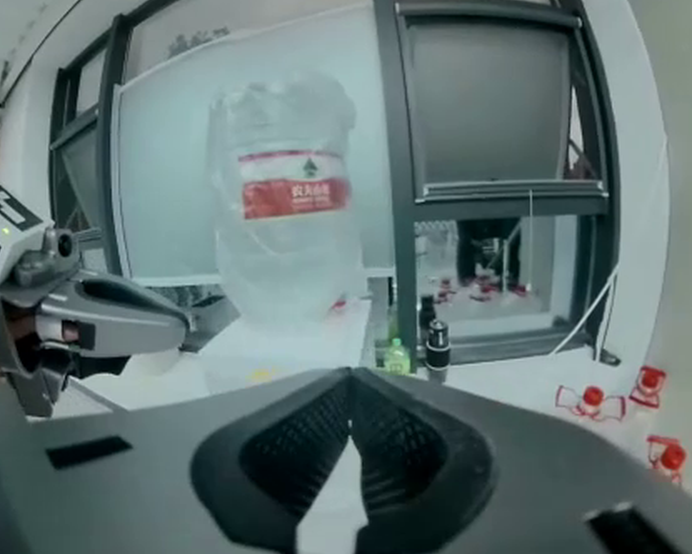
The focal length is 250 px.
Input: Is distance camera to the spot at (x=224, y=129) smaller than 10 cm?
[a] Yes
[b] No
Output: b
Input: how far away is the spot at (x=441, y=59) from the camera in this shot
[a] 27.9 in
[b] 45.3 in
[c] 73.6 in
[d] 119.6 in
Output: a
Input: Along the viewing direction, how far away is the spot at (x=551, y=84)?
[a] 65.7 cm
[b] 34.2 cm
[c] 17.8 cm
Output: a
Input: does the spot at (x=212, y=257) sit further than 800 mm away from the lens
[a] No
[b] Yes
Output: b
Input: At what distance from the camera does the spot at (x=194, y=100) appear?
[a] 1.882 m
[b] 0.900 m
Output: b
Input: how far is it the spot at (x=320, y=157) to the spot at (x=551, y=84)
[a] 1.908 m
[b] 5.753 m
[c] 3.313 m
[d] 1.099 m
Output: d
